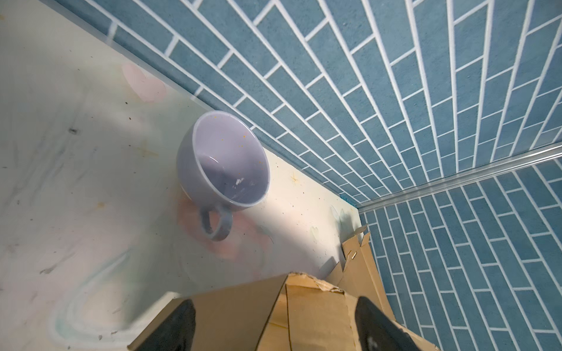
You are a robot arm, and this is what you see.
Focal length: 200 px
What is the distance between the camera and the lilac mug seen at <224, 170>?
around 30.8 cm
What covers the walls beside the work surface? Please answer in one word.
Tiles
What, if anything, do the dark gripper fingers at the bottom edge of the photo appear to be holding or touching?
The gripper fingers appear to be at a brown cardboard object, although it is not clear whether they are gripping it.
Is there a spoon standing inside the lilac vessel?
No, there is no spoon in the lilac vessel.
